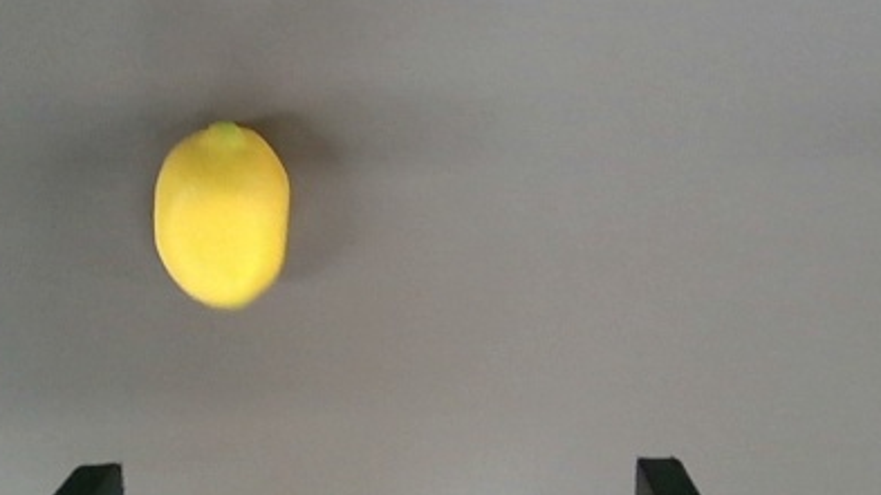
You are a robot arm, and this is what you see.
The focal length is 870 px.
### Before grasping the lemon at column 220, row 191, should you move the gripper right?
No

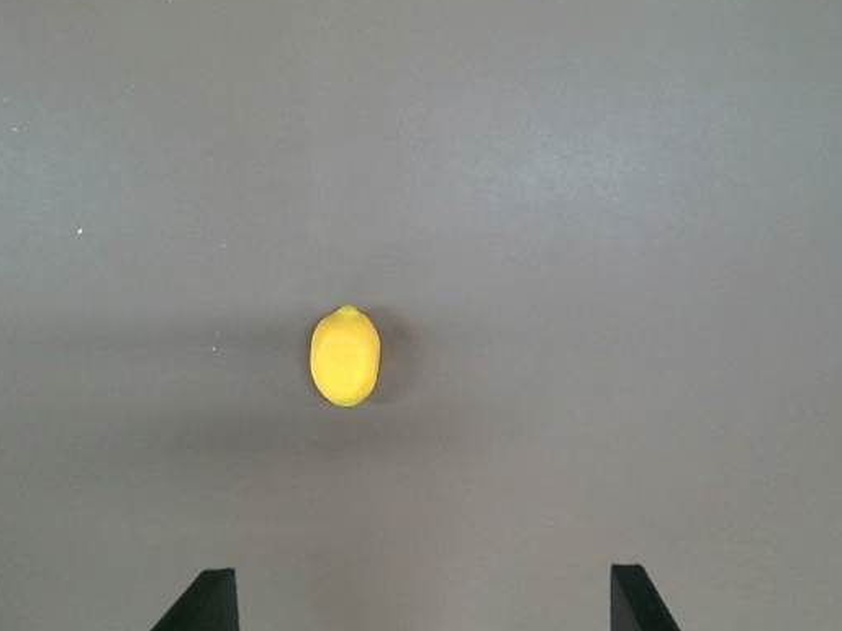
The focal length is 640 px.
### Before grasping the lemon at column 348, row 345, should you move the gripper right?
No

